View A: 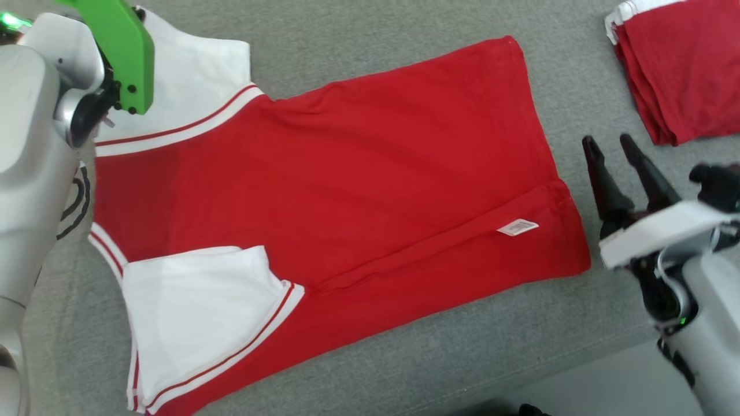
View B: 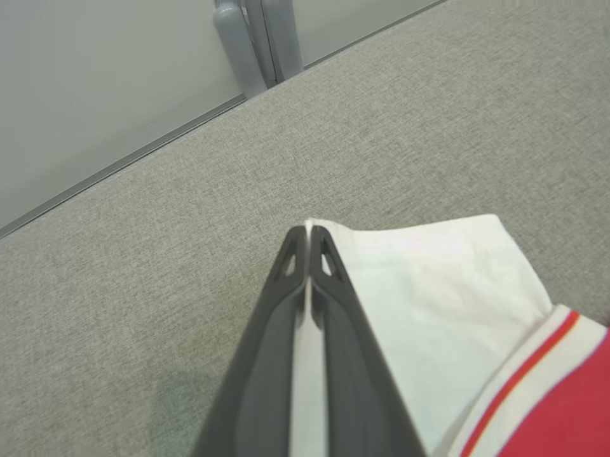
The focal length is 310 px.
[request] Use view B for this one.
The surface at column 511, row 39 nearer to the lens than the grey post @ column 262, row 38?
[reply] yes
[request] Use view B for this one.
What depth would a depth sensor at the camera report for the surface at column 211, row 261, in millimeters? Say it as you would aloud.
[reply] one hundred sixty-two millimetres
